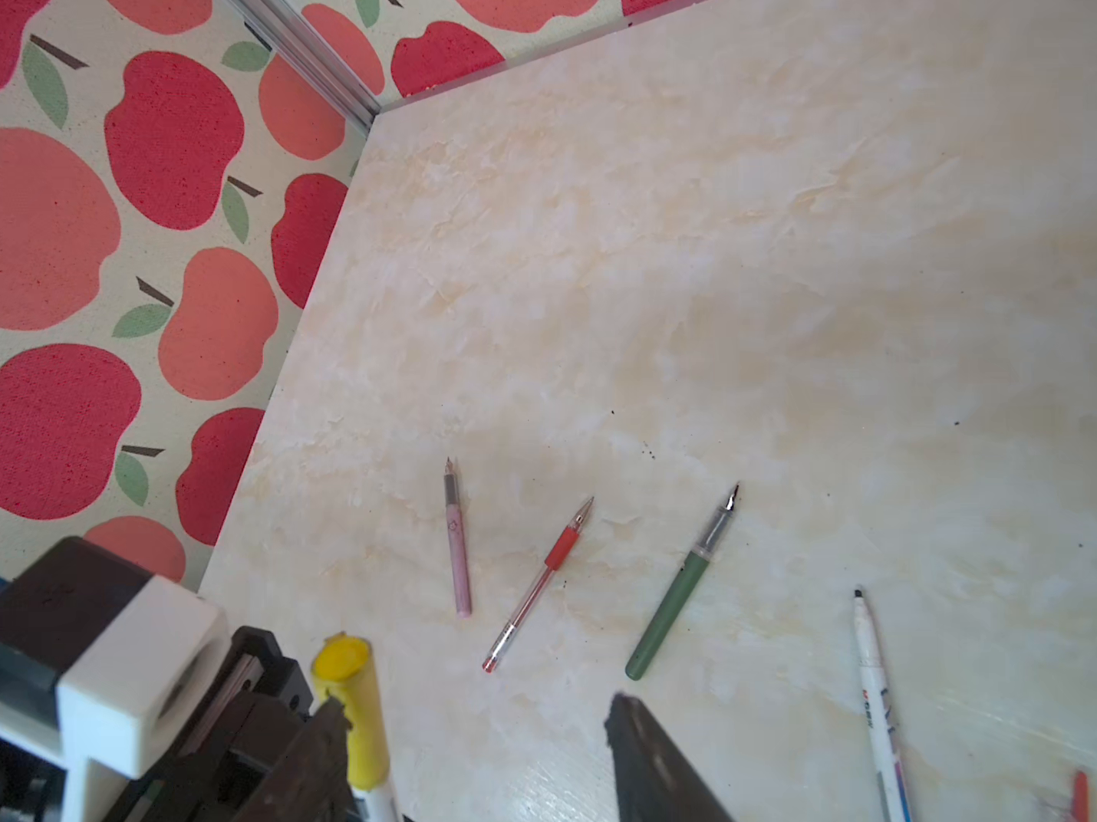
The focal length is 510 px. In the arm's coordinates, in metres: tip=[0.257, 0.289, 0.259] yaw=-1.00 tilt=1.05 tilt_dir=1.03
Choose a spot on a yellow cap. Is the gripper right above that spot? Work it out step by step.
Yellow cap: pixel (344, 675)
Where the gripper would land: (752, 692)
Gap right in the picture ≈ -0.022 m
Gap up in the picture ≈ 0.008 m
Picture right, in the arm's axes = (cos(yaw), sin(yaw)) = (cos(-1.00), sin(-1.00)) = (0.540, -0.841)
Picture up, in the arm's axes = (-sin(yaw), cos(yaw)) = (0.841, 0.540)
Move = gap right × picture right + gap up × picture up = -0.022 × (0.540, -0.841) + 0.008 × (0.841, 0.540) = (-0.005, 0.023) m
Target = tip + move = (0.257, 0.289) + (-0.005, 0.023) = (0.252, 0.312) m
Distance to move = √((-0.005)² + 0.023²) = 0.024 m
Lined up (within 0.02 m)? 0.024 ≥ 0.02, so no
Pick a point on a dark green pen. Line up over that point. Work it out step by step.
Dark green pen: pixel (702, 551)
Where the gripper would land: (752, 692)
Gap right in the picture ≈ -0.010 m
Gap up in the picture ≈ 0.069 m
Picture right, in the arm's axes = (cos(yaw), sin(yaw)) = (cos(-1.00), sin(-1.00)) = (0.540, -0.841)
Picture up, in the arm's axes = (-sin(yaw), cos(yaw)) = (0.841, 0.540)
Move = gap right × picture right + gap up × picture up = -0.010 × (0.540, -0.841) + 0.069 × (0.841, 0.540) = (0.053, 0.046) m
Target = tip + move = (0.257, 0.289) + (0.053, 0.046) = (0.310, 0.335) m
Distance to move = √(0.053² + 0.046²) = 0.070 m
Lined up before the move (within 0.02 m)? 0.070 ≥ 0.02, so no
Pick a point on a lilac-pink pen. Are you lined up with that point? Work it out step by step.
Lilac-pink pen: pixel (451, 481)
Where the gripper would land: (752, 692)
Gap right in the picture ≈ -0.200 m
Gap up in the picture ≈ 0.151 m
Picture right, in the arm's axes = (cos(yaw), sin(yaw)) = (cos(-1.00), sin(-1.00)) = (0.540, -0.841)
Picture up, in the arm's axes = (-sin(yaw), cos(yaw)) = (0.841, 0.540)
Move = gap right × picture right + gap up × picture up = -0.200 × (0.540, -0.841) + 0.151 × (0.841, 0.540) = (0.019, 0.250) m
Target = tip + move = (0.257, 0.289) + (0.019, 0.250) = (0.276, 0.539) m
Distance to move = √(0.019² + 0.250²) = 0.251 m
Lined up (within 0.02 m)? 0.251 ≥ 0.02, so no
